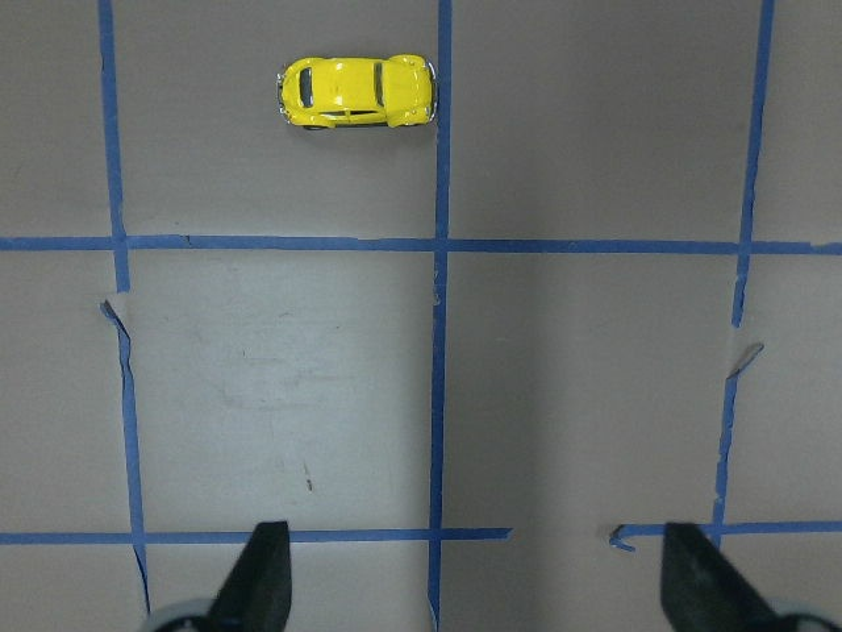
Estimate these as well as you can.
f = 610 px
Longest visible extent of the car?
11.2 cm
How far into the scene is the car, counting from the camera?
41.7 cm
